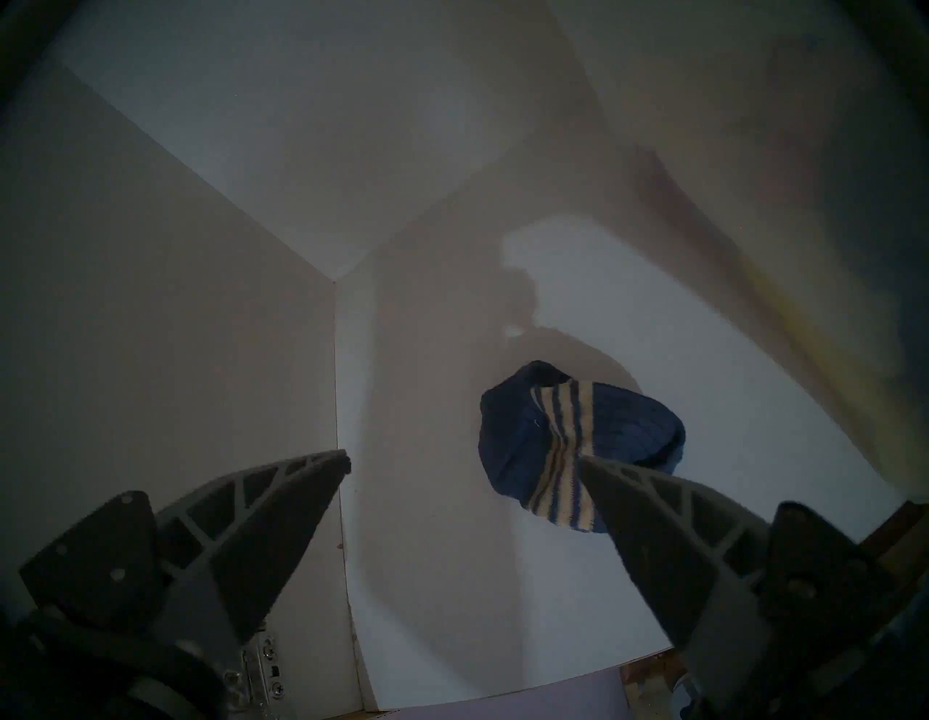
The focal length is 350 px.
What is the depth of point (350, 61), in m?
0.332
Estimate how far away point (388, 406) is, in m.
0.365
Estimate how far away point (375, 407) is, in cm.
37.6
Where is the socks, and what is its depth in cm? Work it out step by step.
Pixel: (568, 442)
Endpoints: (550, 522), (596, 382)
Apparent size = √((596 - 550)² + (522 - 382)²) = 147 px
Actual size ≈ 8.3 cm
Distance from the camera = focal length × actual size / apparent size = 350 × 8.3 / 147 = 19.8 cm
